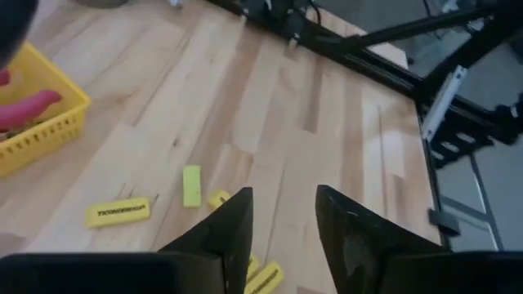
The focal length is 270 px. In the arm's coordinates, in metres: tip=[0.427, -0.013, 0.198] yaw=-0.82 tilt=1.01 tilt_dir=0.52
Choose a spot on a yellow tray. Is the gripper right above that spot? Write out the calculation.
Yellow tray: pixel (37, 76)
Where the gripper would land: (206, 279)
Gap right in the picture ≈ -0.212 m
Gap up in the picture ≈ 0.182 m
Picture right, in the arm's axes = (cos(yaw), sin(yaw)) = (cos(-0.82), sin(-0.82)) = (0.682, -0.731)
Picture up, in the arm's axes = (-sin(yaw), cos(yaw)) = (0.731, 0.682)
Move = gap right · picture right + gap up · picture up = -0.212 · (0.682, -0.731) + 0.182 · (0.731, 0.682) = (-0.012, 0.279) m
Goal = tip + move = (0.427, -0.013) + (-0.012, 0.279) = (0.415, 0.266) m
Length of the move = √((-0.012)² + 0.279²) = 0.279 m
Lined up (within 0.02 m)? 0.279 ≥ 0.02, so no
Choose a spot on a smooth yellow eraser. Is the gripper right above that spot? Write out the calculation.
Smooth yellow eraser: pixel (127, 211)
Where the gripper would land: (206, 279)
Gap right in the picture ≈ -0.090 m
Gap up in the picture ≈ 0.059 m
Picture right, in the arm's axes = (cos(yaw), sin(yaw)) = (cos(-0.82), sin(-0.82)) = (0.682, -0.731)
Picture up, in the arm's axes = (-sin(yaw), cos(yaw)) = (0.731, 0.682)
Move = gap right · picture right + gap up · picture up = -0.090 · (0.682, -0.731) + 0.059 · (0.731, 0.682) = (-0.018, 0.106) m
Goal = tip + move = (0.427, -0.013) + (-0.018, 0.106) = (0.409, 0.093) m
Length of the move = √((-0.018)² + 0.106²) = 0.108 m
Lined up (within 0.02 m)? 0.108 ≥ 0.02, so no
